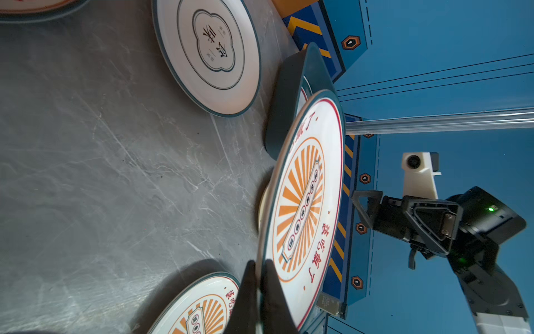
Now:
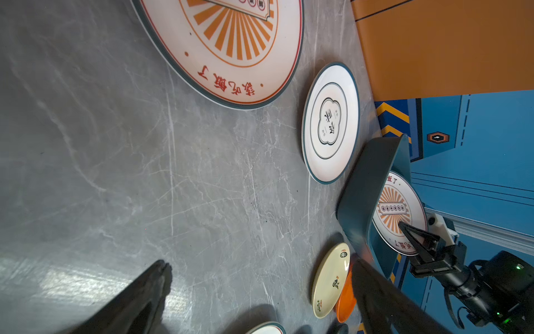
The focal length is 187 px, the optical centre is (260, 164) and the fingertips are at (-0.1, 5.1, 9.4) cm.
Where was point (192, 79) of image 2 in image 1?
out of view
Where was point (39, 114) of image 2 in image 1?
out of view
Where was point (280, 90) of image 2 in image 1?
out of view
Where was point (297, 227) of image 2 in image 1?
[215, 173]
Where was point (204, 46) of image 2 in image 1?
out of view
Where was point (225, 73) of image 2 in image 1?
out of view
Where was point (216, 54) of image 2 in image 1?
out of view
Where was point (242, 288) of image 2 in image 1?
[157, 256]
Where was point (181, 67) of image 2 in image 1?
out of view
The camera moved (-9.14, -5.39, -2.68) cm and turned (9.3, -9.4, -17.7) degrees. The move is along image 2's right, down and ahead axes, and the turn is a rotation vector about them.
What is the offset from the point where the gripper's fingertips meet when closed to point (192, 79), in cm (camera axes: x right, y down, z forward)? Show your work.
Same point in image 1: out of view, so can't triangulate
Depth ≈ 15.0 cm
Right of the camera ≈ -5.4 cm
Down from the camera ≈ -6.3 cm
From the fingertips = (right, down, depth) - fingertips = (-5.4, -6.3, 15.0) - (-0.1, 5.1, 9.4) = (-5.3, -11.4, 5.6) cm
If I closed now, would that point be between the fingertips? no
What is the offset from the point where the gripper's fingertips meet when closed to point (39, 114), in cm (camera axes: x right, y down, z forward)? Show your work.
Same point in image 1: out of view, so can't triangulate
Depth ≈ 11.1 cm
Right of the camera ≈ -13.1 cm
Down from the camera ≈ -2.8 cm
From the fingertips = (right, down, depth) - fingertips = (-13.1, -2.8, 11.1) - (-0.1, 5.1, 9.4) = (-13.0, -7.9, 1.7) cm
If I closed now, would that point be between the fingertips? no
